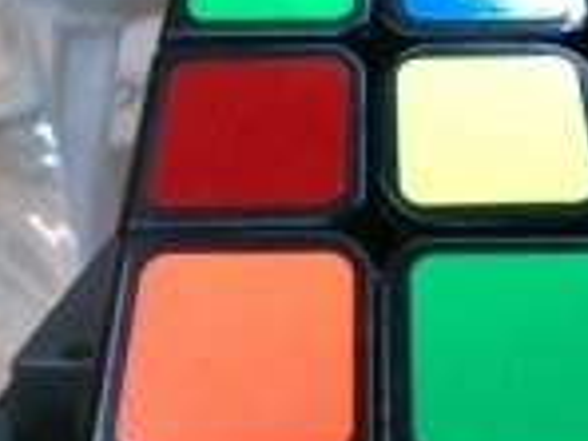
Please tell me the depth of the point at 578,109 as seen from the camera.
Approximately 7.1 centimetres.
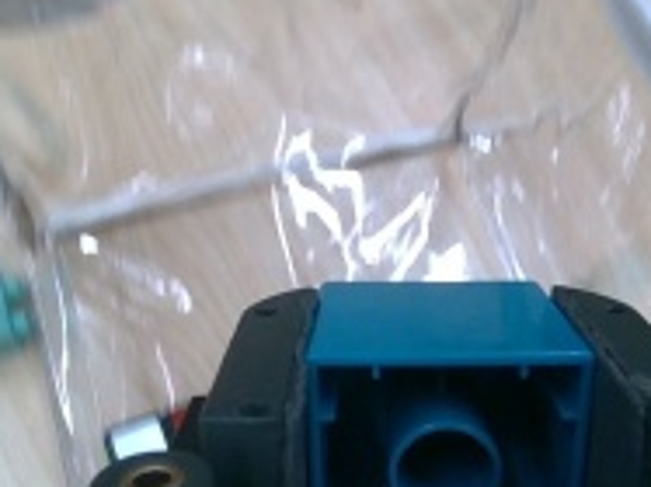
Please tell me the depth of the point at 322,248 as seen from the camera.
Approximately 32.7 centimetres.
